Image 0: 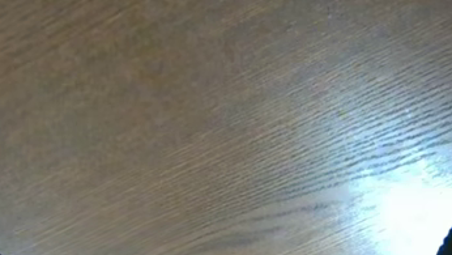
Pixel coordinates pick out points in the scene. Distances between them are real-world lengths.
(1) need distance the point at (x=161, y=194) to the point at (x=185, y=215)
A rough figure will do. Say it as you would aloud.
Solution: Two centimetres
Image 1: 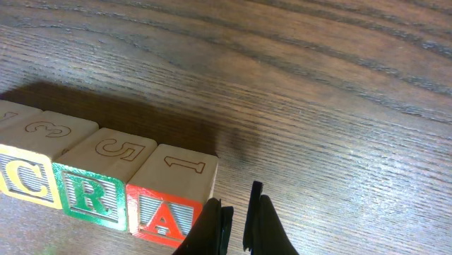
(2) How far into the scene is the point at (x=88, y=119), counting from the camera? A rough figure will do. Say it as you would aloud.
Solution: Eleven centimetres
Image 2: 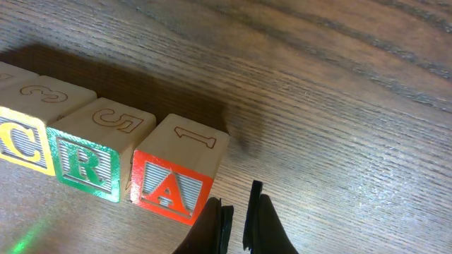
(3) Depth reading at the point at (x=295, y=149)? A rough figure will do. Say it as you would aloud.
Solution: Ten centimetres
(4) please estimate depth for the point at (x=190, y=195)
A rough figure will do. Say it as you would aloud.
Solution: Nine centimetres
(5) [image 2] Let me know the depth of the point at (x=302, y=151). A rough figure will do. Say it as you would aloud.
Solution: Ten centimetres
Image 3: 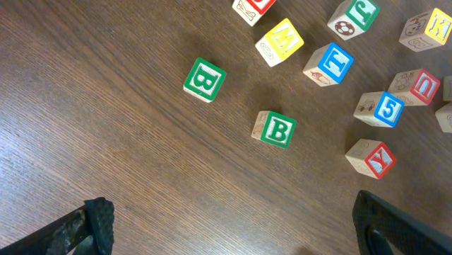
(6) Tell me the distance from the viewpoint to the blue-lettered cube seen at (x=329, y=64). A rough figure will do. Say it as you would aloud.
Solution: Twenty-two centimetres
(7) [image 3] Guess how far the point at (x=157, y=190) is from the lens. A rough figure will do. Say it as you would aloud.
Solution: Twenty-three centimetres
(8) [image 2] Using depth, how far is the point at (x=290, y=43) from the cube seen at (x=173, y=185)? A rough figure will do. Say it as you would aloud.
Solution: Seven centimetres
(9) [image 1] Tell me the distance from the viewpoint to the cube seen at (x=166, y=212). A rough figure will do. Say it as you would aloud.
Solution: Nine centimetres
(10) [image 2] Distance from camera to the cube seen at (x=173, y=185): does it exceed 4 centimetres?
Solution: Yep
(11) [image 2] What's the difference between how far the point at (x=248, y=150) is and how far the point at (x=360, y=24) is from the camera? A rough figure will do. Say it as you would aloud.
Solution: Three centimetres
